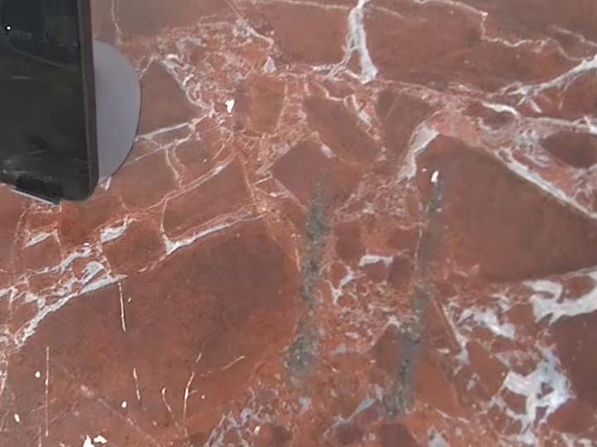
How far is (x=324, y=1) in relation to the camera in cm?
30.7

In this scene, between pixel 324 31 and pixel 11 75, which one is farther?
pixel 324 31

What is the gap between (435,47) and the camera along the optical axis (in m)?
0.305

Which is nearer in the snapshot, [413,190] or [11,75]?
[11,75]

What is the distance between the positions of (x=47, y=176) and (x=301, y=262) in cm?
11.7

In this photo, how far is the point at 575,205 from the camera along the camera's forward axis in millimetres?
286

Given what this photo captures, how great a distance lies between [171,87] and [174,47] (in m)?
0.023

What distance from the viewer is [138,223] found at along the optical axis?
25.4cm

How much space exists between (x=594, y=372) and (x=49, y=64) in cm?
24.6

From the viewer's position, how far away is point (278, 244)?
26.0 cm

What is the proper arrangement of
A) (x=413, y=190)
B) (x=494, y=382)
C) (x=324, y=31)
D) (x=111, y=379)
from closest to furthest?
(x=111, y=379) → (x=494, y=382) → (x=413, y=190) → (x=324, y=31)

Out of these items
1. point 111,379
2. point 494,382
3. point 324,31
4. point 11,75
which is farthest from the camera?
point 324,31

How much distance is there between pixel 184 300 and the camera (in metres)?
0.246

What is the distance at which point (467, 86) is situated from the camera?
0.300 meters

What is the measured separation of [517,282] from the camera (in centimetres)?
27.1

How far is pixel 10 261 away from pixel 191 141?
0.335 ft

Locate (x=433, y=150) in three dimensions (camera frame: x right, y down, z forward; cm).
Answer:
(6.0, -3.2, 28.6)

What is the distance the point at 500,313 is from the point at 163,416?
0.150 metres

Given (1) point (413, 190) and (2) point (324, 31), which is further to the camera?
(2) point (324, 31)

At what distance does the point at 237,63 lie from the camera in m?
0.288

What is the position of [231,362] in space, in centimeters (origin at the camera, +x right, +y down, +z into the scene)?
(-3.1, 5.6, 24.0)

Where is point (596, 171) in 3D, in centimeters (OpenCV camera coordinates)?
(13.2, -2.3, 29.4)

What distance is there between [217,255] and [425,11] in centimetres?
16.5
